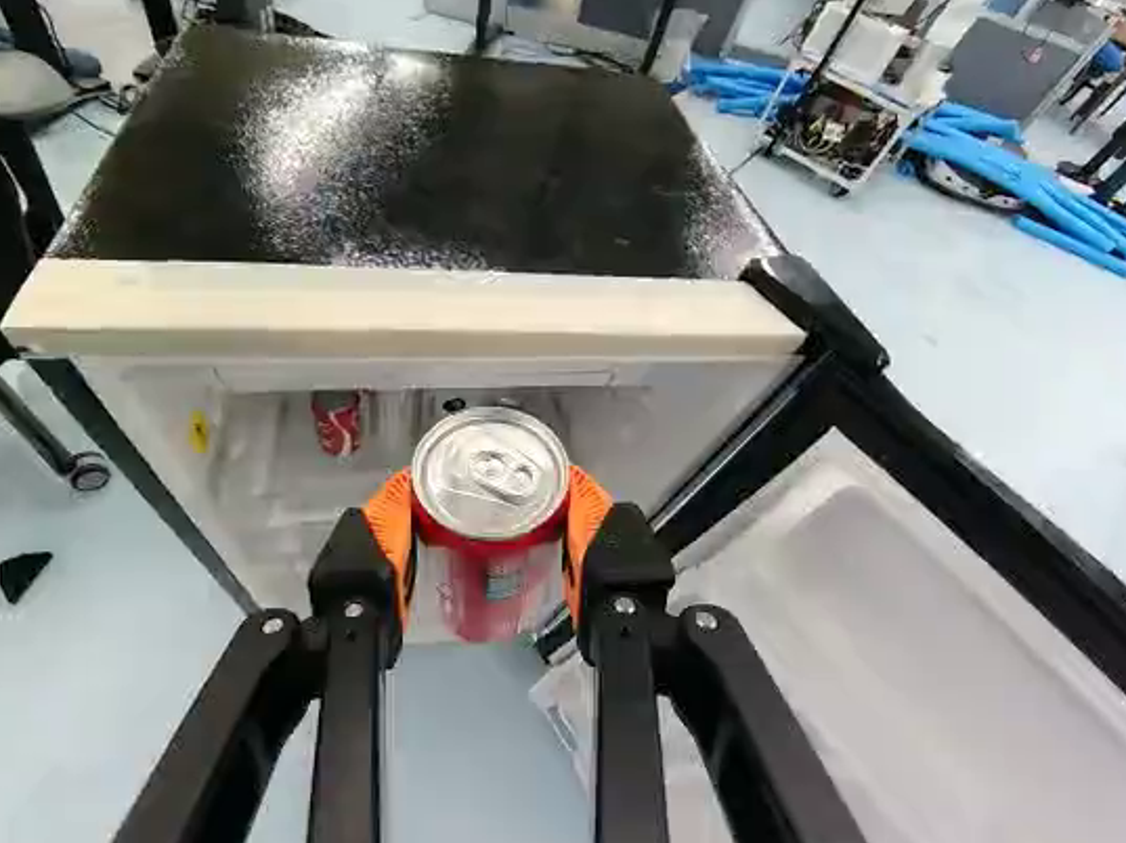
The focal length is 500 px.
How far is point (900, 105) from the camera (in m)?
2.047
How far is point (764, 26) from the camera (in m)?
2.662
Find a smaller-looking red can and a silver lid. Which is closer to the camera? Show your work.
Smaller-looking red can: pixel (336, 412), depth ≈ 57.9 cm
Silver lid: pixel (491, 466), depth ≈ 17.6 cm
Comparison: 17.6 < 57.9
Answer: silver lid
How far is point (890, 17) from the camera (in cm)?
211.2
